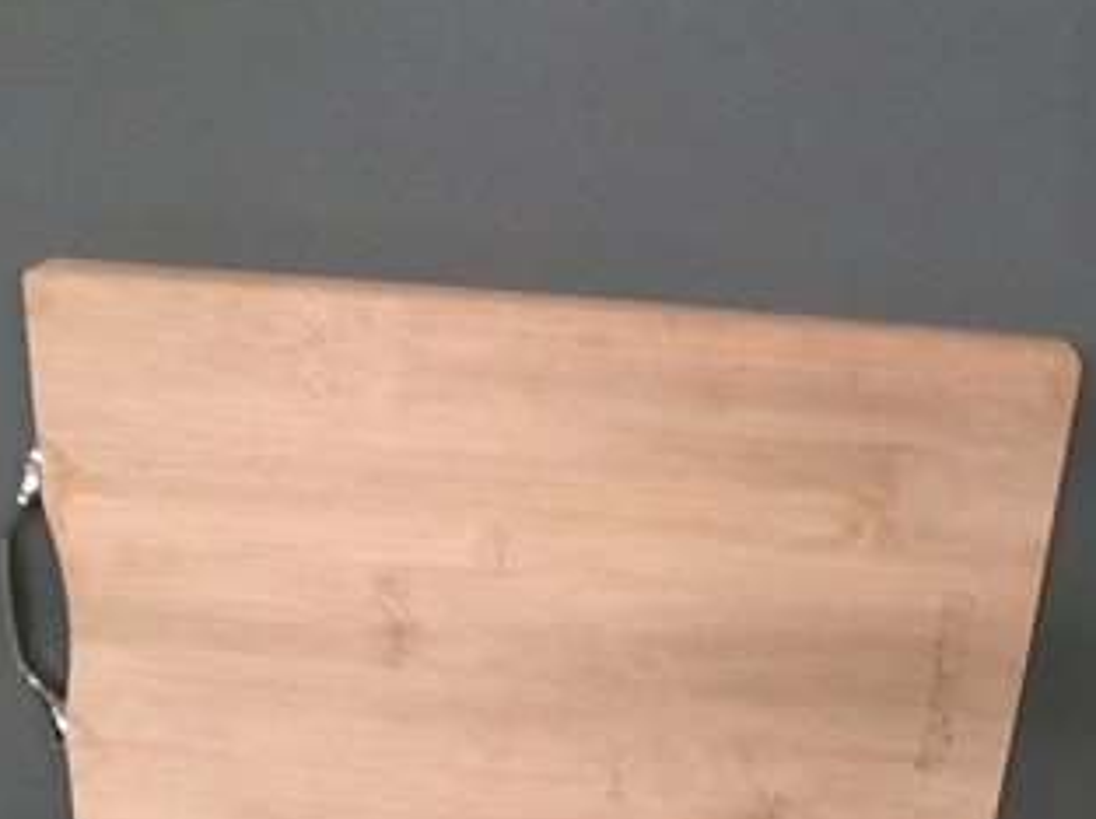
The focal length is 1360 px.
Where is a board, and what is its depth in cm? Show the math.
Location: (565, 621)
Edge pixels: (64, 578), (1024, 658)
Size in pixels = √((1024 - 64)² + (658 - 578)²) = 963 px
Real size ≈ 32.6 cm
Distance = focal length · real size / size in pixels = 1360 · 32.6 / 963 = 46.0 cm
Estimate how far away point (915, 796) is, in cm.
47.9
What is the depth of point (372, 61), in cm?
40.7
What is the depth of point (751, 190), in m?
0.418
